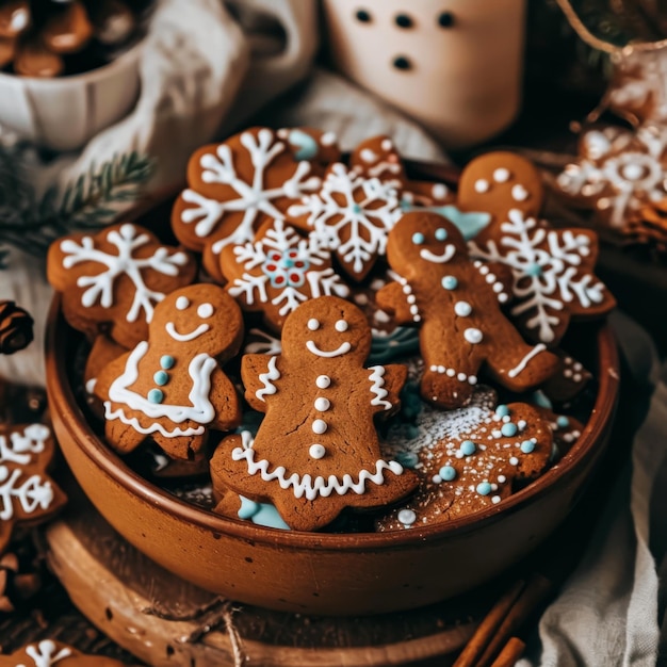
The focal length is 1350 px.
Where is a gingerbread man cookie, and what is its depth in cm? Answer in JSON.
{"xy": [315, 422], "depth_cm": 50.4}
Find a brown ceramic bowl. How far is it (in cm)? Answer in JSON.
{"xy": [323, 556], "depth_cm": 48.6}
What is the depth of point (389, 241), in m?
0.55
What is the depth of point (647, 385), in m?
0.63
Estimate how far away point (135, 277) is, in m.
0.56
